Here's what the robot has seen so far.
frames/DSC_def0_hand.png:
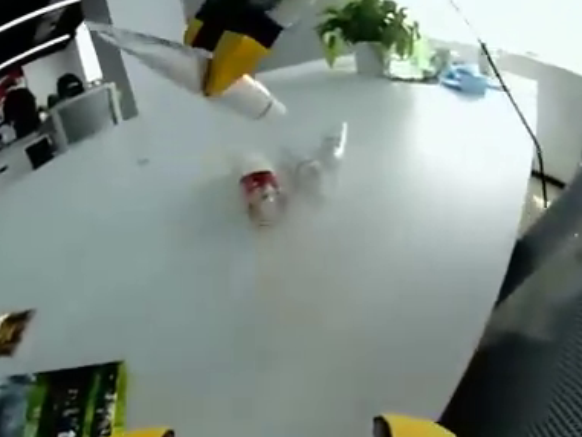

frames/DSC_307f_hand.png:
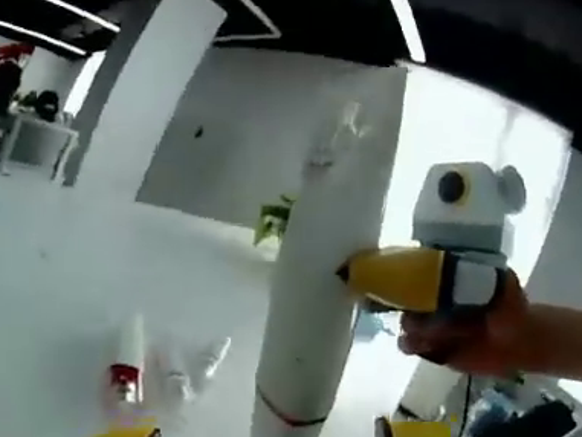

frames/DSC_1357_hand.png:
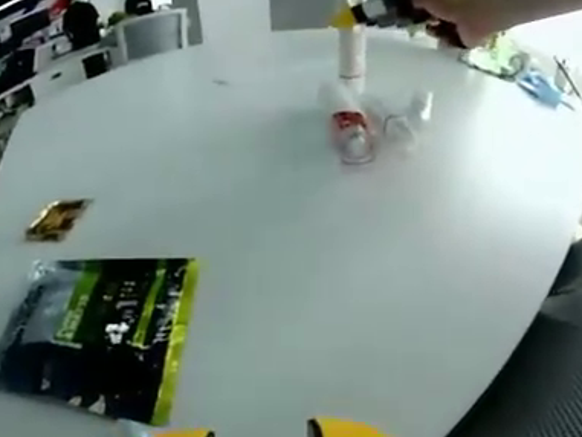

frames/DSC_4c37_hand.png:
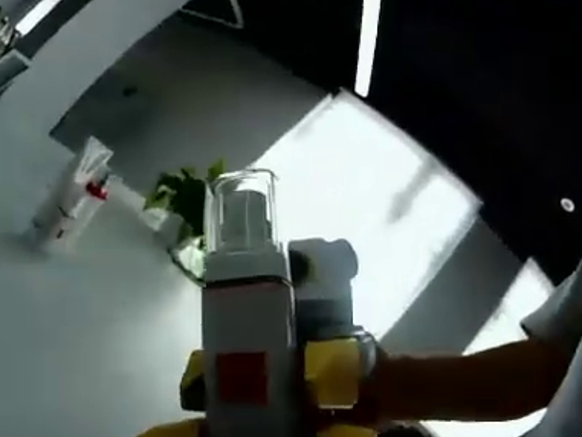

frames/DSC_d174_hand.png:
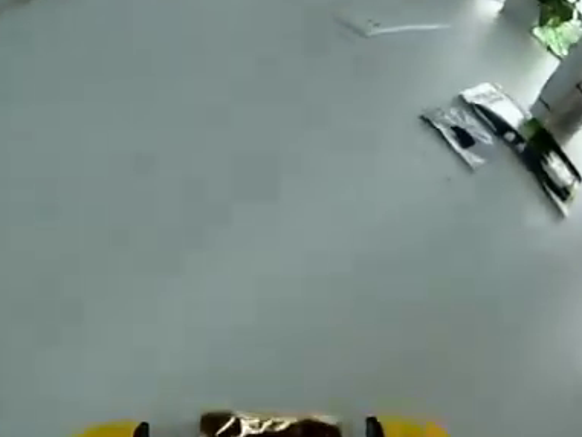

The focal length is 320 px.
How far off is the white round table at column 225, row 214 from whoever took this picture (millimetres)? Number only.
171
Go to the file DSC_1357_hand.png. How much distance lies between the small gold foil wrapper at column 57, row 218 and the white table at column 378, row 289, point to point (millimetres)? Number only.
303
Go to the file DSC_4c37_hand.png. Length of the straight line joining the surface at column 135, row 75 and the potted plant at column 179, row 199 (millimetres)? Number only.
2862
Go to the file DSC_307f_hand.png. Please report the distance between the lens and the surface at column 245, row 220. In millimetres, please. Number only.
3046
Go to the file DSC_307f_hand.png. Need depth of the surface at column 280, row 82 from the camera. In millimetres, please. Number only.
3234
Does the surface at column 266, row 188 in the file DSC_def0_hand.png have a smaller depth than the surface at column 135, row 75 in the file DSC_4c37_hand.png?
yep
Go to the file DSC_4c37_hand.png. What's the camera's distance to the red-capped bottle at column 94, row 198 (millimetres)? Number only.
425
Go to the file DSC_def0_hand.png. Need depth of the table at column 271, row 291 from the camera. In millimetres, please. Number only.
243
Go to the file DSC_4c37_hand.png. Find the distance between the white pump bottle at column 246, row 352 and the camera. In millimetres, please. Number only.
85
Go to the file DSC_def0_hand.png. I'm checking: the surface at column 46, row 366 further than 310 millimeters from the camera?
nope
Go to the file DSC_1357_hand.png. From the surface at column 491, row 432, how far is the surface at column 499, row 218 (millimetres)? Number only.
199
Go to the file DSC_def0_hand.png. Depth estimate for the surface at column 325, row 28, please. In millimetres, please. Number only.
1054
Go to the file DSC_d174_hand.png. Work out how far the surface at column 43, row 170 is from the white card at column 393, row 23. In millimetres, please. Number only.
413
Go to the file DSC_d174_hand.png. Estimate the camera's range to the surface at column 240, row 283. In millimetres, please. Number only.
152
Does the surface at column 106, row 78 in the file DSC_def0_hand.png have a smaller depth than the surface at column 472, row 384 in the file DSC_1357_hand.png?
nope
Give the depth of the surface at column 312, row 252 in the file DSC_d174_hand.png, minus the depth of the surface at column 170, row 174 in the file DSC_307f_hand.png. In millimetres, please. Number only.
-3382
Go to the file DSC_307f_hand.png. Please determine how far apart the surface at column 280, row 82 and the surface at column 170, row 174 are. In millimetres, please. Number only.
1613
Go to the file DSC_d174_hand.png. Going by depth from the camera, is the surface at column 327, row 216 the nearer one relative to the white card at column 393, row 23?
yep
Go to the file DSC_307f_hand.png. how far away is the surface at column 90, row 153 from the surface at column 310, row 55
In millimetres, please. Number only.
2361
